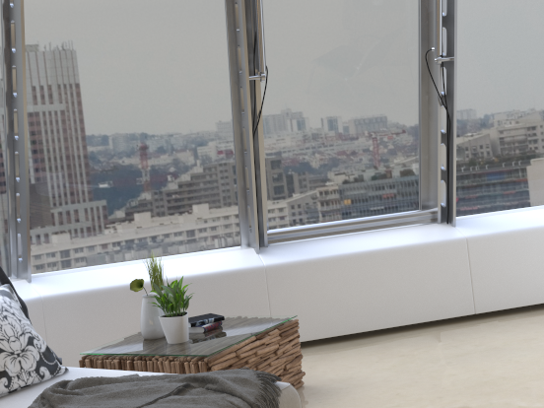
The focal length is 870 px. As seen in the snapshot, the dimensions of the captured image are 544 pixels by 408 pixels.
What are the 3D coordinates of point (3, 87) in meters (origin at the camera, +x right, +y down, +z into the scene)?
(-1.83, -0.80, 5.91)

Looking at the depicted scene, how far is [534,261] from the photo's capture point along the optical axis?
6637mm

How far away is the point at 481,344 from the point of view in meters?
5.81

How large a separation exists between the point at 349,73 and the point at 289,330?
221 centimetres

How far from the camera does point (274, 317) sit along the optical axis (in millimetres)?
5284

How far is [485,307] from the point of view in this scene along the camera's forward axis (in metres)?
6.56

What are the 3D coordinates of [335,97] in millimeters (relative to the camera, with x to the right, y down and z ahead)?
(476, -801, 6512)

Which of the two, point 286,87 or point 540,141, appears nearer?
point 286,87

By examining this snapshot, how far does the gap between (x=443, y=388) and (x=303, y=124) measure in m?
2.40

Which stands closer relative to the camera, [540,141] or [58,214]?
[58,214]

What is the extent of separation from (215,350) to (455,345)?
202 cm

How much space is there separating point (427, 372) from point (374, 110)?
85.6 inches

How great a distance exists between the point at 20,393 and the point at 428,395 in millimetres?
2157

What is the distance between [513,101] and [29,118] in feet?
12.1

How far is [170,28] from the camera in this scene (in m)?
6.07

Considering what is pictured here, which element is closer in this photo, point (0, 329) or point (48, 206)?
point (0, 329)

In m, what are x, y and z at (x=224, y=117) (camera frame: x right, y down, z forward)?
(-0.35, -0.63, 6.36)

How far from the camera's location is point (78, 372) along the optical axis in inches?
168

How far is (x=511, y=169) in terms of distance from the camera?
7043mm

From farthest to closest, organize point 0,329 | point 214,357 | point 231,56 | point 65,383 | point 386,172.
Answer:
point 386,172
point 231,56
point 214,357
point 0,329
point 65,383

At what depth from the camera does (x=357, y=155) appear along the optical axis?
6696 millimetres

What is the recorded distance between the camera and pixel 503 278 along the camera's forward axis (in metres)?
6.59

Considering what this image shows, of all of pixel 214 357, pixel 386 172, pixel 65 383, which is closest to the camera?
pixel 65 383
